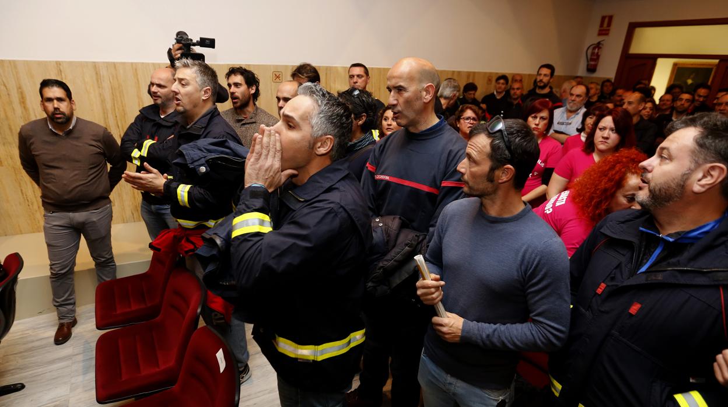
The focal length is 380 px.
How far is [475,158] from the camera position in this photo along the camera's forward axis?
1.37 metres

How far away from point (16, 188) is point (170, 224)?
2.07 m

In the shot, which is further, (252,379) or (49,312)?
(49,312)

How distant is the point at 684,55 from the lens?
7.57 m

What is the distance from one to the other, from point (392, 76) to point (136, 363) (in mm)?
2061

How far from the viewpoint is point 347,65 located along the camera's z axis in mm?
5559

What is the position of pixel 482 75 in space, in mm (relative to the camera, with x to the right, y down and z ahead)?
(2282, -2473, 7328)

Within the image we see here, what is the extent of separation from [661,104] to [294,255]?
7.16 meters

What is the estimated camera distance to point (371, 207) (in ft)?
6.94

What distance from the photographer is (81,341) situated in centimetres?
295

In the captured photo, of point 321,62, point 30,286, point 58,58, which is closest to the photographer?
point 30,286

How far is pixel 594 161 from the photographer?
9.32ft

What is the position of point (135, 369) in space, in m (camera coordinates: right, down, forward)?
(-1.19, 0.86, 1.97)

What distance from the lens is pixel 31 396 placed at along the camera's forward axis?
244 centimetres

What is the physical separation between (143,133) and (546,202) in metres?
2.98

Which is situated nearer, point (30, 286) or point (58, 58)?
point (30, 286)

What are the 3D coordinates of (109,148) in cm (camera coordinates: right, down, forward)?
(-206, -44, 307)

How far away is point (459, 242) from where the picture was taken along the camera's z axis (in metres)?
1.44

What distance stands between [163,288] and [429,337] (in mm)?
1784

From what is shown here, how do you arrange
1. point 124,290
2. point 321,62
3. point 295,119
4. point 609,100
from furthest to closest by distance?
1. point 609,100
2. point 321,62
3. point 124,290
4. point 295,119

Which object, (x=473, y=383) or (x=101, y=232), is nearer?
(x=473, y=383)

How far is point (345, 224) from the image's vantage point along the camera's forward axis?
127 centimetres

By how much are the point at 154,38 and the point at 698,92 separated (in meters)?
7.74
